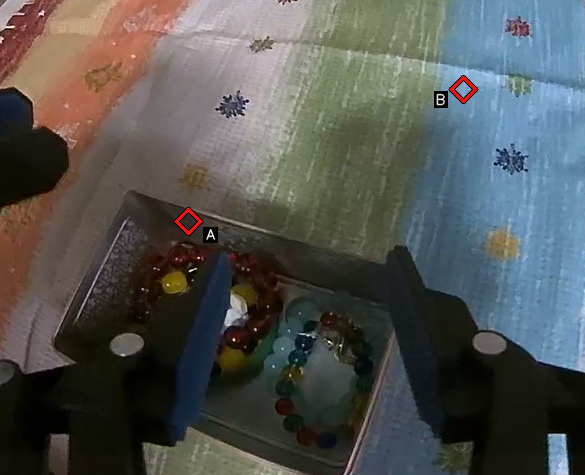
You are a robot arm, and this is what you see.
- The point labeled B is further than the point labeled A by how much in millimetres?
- It's 52 mm deeper.
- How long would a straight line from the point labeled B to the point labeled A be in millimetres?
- My estimate is 197 mm.
